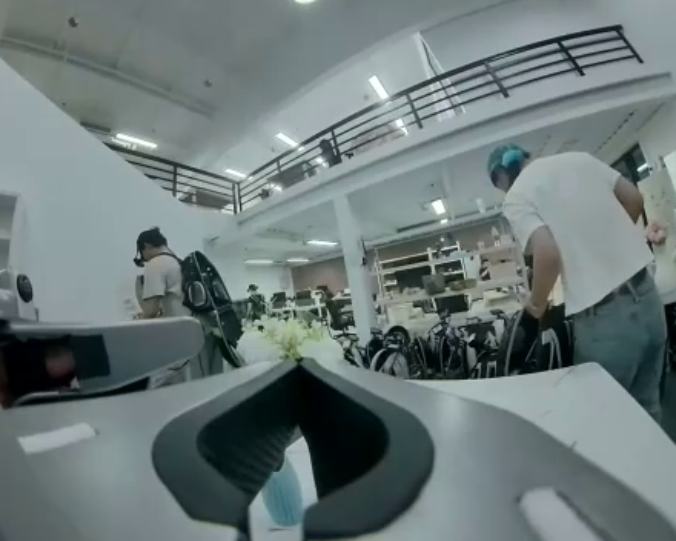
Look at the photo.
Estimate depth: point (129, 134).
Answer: roughly 414.6 centimeters
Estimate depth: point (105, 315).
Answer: roughly 127.5 centimeters
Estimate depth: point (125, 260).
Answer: roughly 148.3 centimeters
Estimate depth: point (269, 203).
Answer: roughly 387.7 centimeters
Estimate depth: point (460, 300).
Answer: roughly 339.5 centimeters
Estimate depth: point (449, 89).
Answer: roughly 273.2 centimeters
